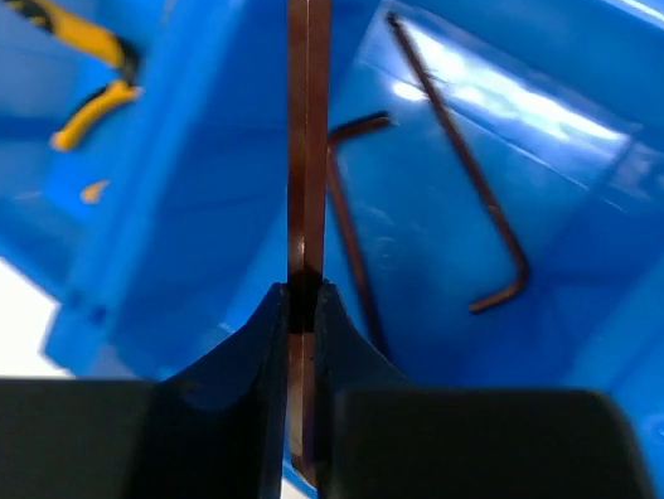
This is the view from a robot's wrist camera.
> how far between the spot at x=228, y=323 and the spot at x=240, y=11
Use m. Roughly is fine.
0.19
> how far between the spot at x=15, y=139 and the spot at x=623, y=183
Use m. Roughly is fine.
0.31
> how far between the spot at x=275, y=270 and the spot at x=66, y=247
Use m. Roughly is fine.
0.13
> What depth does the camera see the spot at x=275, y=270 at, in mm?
278
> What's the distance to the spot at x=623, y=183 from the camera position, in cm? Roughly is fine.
20
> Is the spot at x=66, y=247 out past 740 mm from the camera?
no
